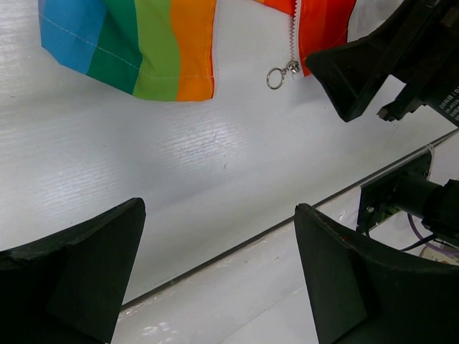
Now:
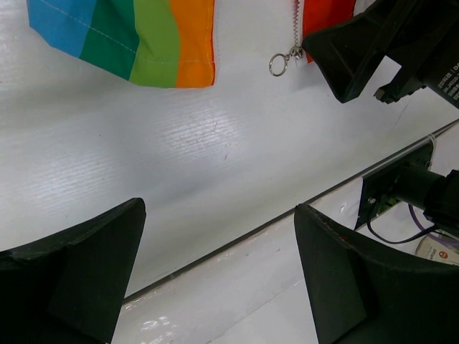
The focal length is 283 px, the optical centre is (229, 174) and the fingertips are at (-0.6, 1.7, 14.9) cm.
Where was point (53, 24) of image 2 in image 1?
[63, 45]
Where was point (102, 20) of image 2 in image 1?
[107, 40]
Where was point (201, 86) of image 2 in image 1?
[201, 99]
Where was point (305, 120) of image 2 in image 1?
[303, 131]
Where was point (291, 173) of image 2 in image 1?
[290, 182]
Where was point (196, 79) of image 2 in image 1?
[196, 93]
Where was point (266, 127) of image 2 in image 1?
[264, 137]
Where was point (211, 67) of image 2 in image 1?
[211, 81]
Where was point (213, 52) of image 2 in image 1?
[212, 68]
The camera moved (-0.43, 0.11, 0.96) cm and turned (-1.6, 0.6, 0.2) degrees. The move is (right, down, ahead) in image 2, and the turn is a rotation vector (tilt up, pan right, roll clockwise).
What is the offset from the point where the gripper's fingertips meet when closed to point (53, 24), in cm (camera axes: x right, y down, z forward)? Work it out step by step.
In image 1: (63, 45)
Lens distortion: small
With the camera's turn undone = (63, 45) rotated by (1.6, -0.6, -0.2) degrees = (56, 35)
Disparity in y = 35 − 24 = 11 px
Pixels from centre = 35 − 174 = -139 px
Depth = (focal length × move down − pixels from centre × move ahead) / disparity = (283 × 0.11 − (-139) × 0.96) / 11 = (31.13 − (-133.44)) / 11 = 164.57 / 11 = 15.0 cm
Right of the camera ≈ -9.5 cm
Down from the camera ≈ -8.1 cm
From the fingertips = (right, down, depth) − fingertips = (-9.5, -8.1, 15.0) − (-0.6, 1.7, 14.9) = (-8.9, -9.8, 0.1) cm
If I closed now, would that point be between the fingertips? no
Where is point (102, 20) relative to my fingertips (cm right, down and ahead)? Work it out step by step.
In image 1: (107, 40)
Lens distortion: small
With the camera's turn undone = (107, 40) rotated by (1.6, -0.6, -0.2) degrees = (101, 30)
Disparity in y = 30 − 20 = 10 px
Pixels from centre = 30 − 174 = -144 px
Depth = (focal length × move down − pixels from centre × move ahead) / disparity = (283 × 0.11 − (-144) × 0.96) / 10 = (31.13 − (-138.24)) / 10 = 169.37 / 10 = 16.9 cm
Right of the camera ≈ -7.7 cm
Down from the camera ≈ -9.4 cm
From the fingertips = (right, down, depth) − fingertips = (-7.7, -9.4, 16.9) − (-0.6, 1.7, 14.9) = (-7.1, -11.1, 2.0) cm
If I closed now, would that point be between the fingertips? no
